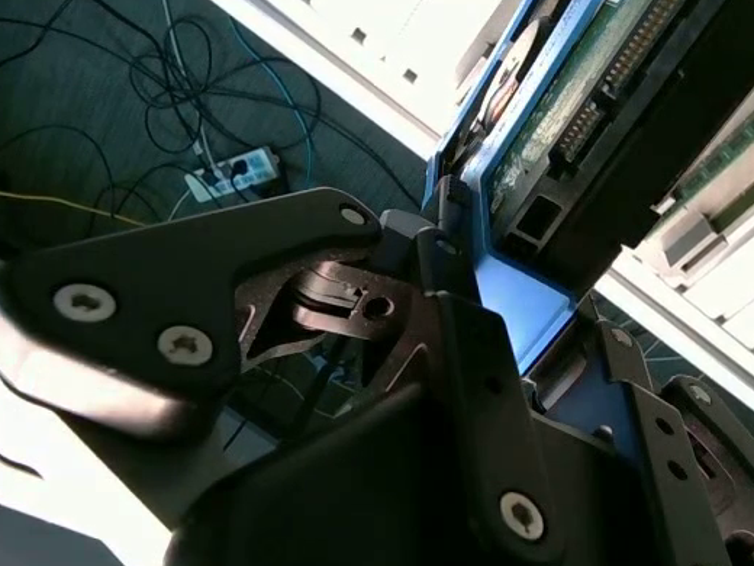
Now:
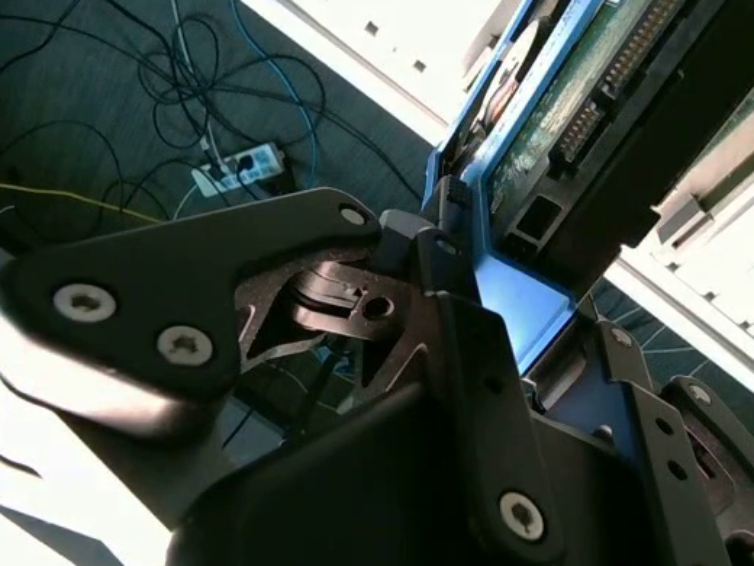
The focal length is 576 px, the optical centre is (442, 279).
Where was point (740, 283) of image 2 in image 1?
[753, 306]
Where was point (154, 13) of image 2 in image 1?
[145, 15]
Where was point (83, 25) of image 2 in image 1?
[73, 27]
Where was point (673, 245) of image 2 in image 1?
[683, 268]
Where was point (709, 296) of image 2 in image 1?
[720, 320]
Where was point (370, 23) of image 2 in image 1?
[357, 30]
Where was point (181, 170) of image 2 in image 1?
[174, 175]
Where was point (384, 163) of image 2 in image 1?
[381, 168]
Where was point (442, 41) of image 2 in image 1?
[435, 49]
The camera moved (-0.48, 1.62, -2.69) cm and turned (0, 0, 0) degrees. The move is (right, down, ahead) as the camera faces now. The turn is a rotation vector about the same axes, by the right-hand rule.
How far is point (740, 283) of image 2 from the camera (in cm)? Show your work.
Match in image 1: (753, 306)
Lens distortion: small
Without the rotation = (753, 306) rotated by (0, 0, 0) degrees = (753, 306)
Parallax in y = 306 - 283 = 23 px
Pixels from centre = 306 - 279 = 27 px
Depth = (focal length * move down - pixels from centre * move ahead) / parallax = (576 * 1.62 - 27 * (-2.69)) / 23 = (933.12 - (-72.63)) / 23 = 1005.75 / 23 = 43.7 cm
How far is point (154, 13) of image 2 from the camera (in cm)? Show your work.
Match in image 1: (145, 15)
Lens distortion: small
Without the rotation = (145, 15) rotated by (0, 0, 0) degrees = (145, 15)
Parallax in x = 145 - 154 = -9 px, too small to triangulate
Depth: about 122.0 cm
